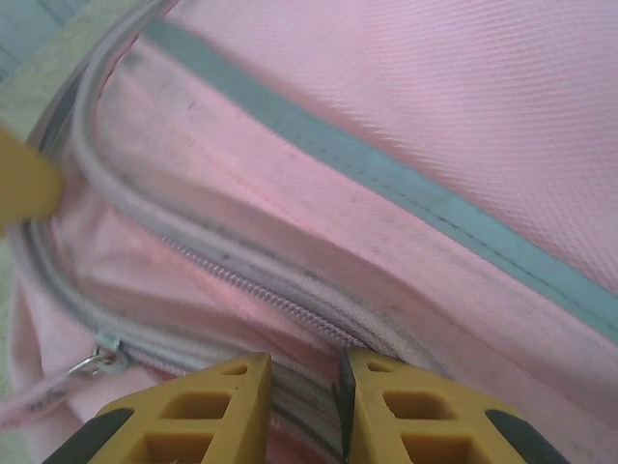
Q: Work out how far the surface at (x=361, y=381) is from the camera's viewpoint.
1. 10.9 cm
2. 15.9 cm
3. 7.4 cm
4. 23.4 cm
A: 3
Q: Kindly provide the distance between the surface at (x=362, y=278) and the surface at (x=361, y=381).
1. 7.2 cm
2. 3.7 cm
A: 2
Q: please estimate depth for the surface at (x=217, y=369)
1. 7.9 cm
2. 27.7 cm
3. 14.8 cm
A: 1
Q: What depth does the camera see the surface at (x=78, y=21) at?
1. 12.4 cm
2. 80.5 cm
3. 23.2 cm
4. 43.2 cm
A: 4
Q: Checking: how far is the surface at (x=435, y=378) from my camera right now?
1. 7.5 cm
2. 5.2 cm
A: 1
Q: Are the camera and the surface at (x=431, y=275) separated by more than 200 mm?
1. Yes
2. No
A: 2
